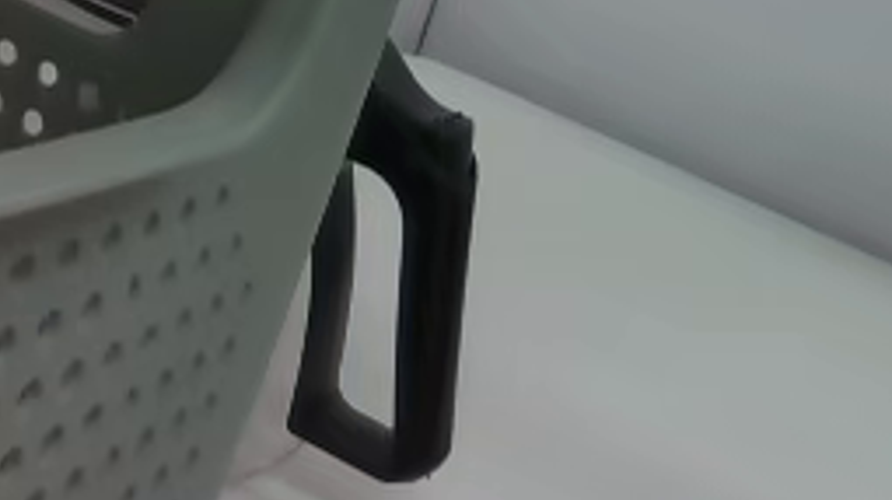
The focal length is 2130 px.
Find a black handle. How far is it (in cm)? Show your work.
Position in the image: (418, 145)
Edges: (364, 471), (419, 83)
Span in pixels = √((419 - 364)² + (471 - 83)²) = 392 px
Real span ≈ 9.8 cm
Depth = focal length · real span / span in pixels = 2130 · 9.8 / 392 = 53.2 cm
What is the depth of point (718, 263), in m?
0.852
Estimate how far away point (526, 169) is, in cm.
88.8
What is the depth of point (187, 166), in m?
0.273
